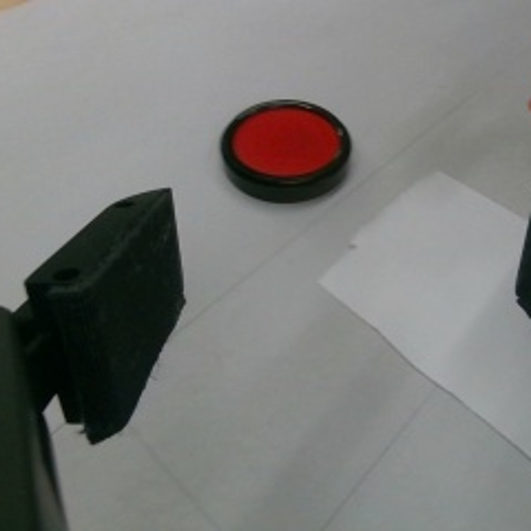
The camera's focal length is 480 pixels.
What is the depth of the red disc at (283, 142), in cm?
25.4
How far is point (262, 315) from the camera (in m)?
0.205
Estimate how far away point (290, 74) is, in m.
0.310
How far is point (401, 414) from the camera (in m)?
0.182
